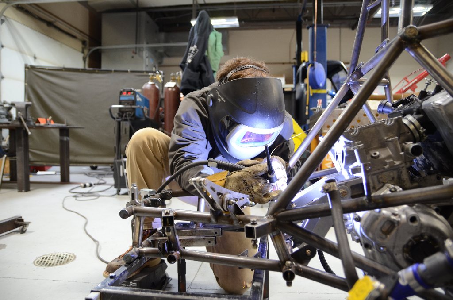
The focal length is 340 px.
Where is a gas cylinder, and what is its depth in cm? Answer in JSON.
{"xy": [170, 102], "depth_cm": 387.8}
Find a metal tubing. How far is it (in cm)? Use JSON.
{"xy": [339, 126], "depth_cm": 86.4}
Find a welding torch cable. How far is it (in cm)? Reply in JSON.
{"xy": [202, 163], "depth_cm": 111.7}
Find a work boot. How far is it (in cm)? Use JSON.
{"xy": [122, 263], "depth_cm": 140.5}
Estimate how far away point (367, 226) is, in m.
0.842
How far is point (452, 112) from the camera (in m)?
0.845
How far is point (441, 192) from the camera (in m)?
0.793
